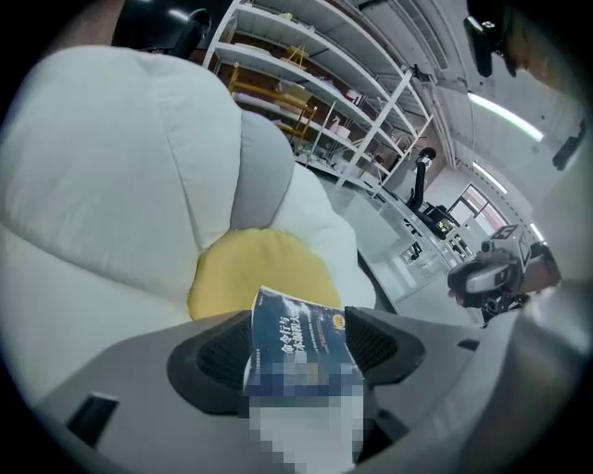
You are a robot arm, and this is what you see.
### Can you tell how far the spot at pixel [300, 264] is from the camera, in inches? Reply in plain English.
In this image, the depth of the spot at pixel [300, 264] is roughly 14.3 inches.

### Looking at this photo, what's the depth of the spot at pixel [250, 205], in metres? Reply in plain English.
The spot at pixel [250, 205] lies at roughly 0.355 metres from the camera.

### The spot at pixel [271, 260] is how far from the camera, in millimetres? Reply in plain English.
The camera sees the spot at pixel [271, 260] at a depth of 331 millimetres.

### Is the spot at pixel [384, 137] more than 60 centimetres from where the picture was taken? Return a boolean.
True

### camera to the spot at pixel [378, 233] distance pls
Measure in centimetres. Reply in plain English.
Looking through the camera, the spot at pixel [378, 233] is about 75.6 centimetres away.

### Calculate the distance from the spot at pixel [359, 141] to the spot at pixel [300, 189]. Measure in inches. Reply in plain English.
The distance separating the spot at pixel [359, 141] and the spot at pixel [300, 189] is roughly 74.1 inches.

